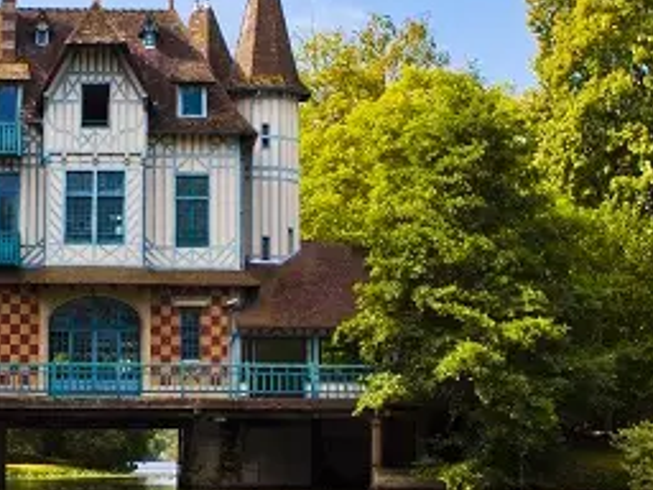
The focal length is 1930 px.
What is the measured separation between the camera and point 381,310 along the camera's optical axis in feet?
141

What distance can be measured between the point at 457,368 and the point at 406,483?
3651 mm

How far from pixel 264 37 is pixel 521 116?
7.03 metres

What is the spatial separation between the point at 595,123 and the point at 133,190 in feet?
39.9

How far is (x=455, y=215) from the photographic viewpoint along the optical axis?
140 feet

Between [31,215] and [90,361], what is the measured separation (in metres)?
3.89

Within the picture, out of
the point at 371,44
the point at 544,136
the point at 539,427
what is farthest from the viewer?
the point at 371,44

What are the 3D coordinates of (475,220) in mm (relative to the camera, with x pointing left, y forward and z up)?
(-3330, 42978, 539)

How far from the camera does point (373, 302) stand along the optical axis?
142 feet

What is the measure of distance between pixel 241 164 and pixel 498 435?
10.7 m

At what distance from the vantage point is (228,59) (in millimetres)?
51438

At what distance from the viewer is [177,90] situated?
48603 millimetres

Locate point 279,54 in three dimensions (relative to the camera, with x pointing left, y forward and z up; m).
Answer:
(1.21, 49.55, 4.87)

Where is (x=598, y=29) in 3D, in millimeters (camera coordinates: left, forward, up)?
(-7023, 49911, 5568)

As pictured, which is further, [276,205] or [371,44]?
[371,44]

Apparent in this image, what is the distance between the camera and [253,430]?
48.8m

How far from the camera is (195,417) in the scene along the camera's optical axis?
45.7 metres

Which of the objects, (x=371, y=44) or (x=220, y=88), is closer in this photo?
(x=220, y=88)

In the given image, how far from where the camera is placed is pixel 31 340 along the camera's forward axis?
47.4m

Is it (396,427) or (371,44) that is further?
(371,44)

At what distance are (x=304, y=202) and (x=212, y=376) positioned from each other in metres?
12.4

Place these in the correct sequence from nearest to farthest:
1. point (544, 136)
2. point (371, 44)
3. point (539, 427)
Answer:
point (539, 427) < point (544, 136) < point (371, 44)

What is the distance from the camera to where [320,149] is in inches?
2297
